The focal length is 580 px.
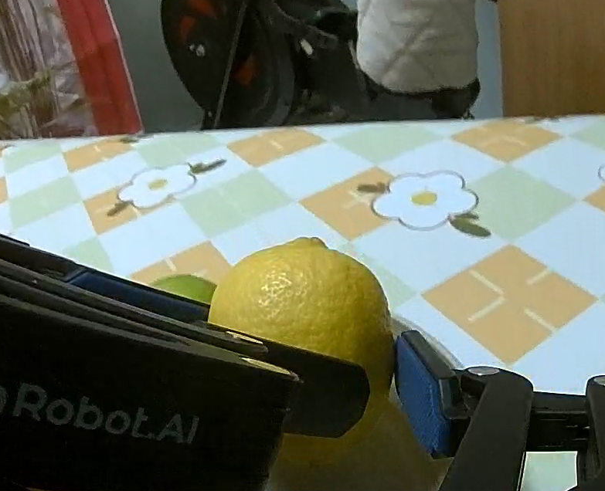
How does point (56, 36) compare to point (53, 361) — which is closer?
point (53, 361)

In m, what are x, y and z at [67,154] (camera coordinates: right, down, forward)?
(-0.199, -0.076, 0.457)

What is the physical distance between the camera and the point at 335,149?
374 millimetres

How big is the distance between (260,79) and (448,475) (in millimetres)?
1237

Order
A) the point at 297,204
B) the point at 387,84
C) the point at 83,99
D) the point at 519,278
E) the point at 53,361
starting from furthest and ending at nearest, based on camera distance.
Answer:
the point at 83,99, the point at 387,84, the point at 297,204, the point at 519,278, the point at 53,361

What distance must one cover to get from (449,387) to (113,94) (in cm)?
116.7

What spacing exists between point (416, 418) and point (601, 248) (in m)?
0.181

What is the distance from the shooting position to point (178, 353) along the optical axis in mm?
65

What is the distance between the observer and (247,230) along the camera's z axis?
31.6 cm

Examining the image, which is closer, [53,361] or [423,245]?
[53,361]

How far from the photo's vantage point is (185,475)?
0.234 ft

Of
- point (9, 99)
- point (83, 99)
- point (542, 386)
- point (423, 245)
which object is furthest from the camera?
point (83, 99)

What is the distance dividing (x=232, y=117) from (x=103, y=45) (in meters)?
0.390

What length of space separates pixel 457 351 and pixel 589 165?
15.9cm

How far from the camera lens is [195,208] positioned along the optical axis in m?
0.346

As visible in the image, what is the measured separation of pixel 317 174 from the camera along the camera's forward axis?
1.146 feet

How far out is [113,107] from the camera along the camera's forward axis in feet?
3.757

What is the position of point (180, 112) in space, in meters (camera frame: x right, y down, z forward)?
(-0.355, -0.384, 1.621)

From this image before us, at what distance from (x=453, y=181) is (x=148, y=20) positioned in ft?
4.546

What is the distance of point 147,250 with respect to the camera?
1.041 feet

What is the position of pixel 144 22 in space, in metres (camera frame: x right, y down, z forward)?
(-0.435, -0.609, 1.461)

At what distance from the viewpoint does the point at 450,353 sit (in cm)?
21.8
